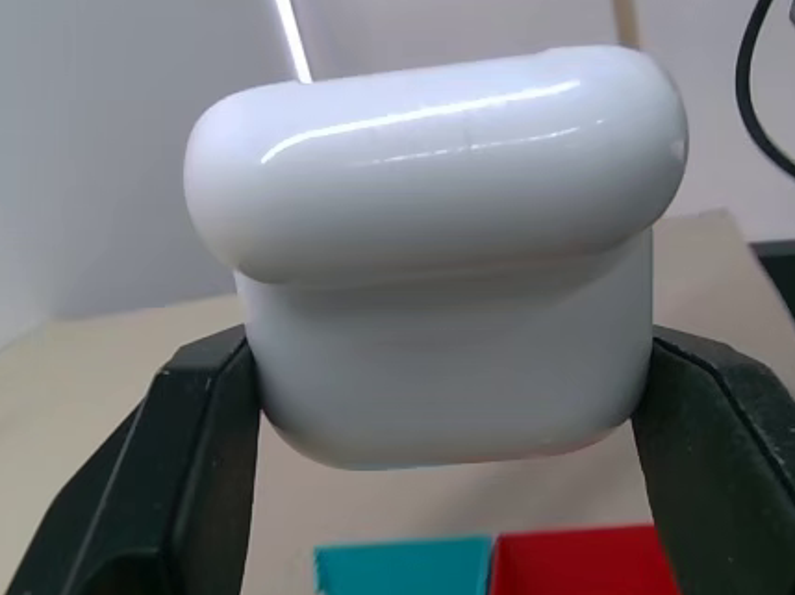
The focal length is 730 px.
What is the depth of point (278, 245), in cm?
7.1
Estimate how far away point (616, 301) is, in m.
0.08
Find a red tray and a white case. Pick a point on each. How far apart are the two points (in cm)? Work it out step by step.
Red tray: at (571, 594), depth: about 25.6 cm
White case: at (432, 234), depth: about 7.0 cm
Difference across the image: about 12.6 cm
Depth difference = 25.6 - 7.0 = 18.6 cm
Straight-line distance = sqrt(difference across the image^2 + depth difference^2) = sqrt(12.6^2 + 18.6^2) = 22.5 cm
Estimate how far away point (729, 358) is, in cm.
7.7
